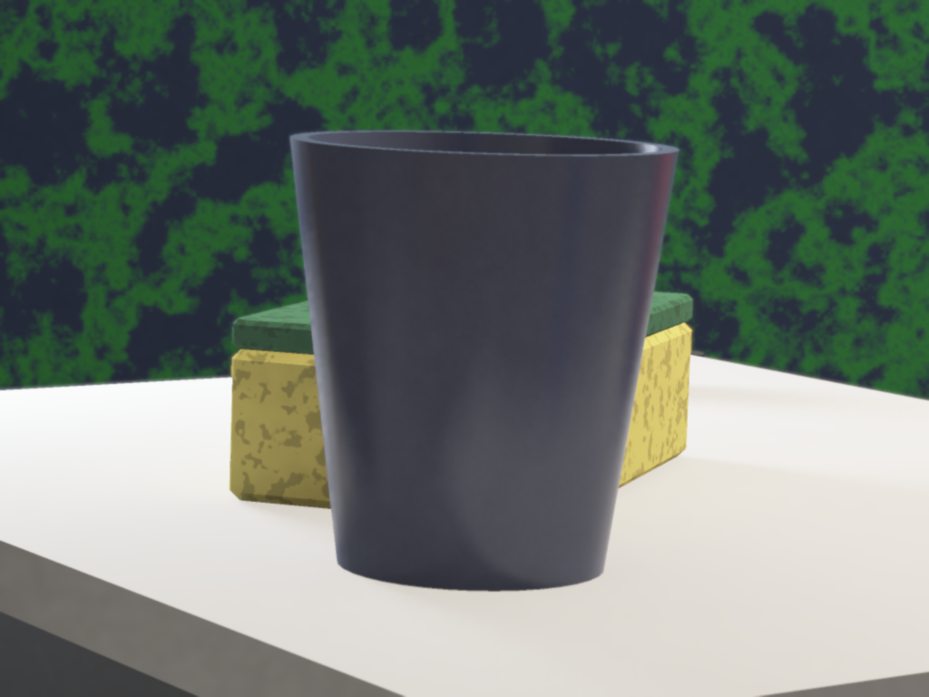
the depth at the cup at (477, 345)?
Depth: 51.0 cm.
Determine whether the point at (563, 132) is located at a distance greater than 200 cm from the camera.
Yes
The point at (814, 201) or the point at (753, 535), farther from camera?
It's the point at (814, 201).
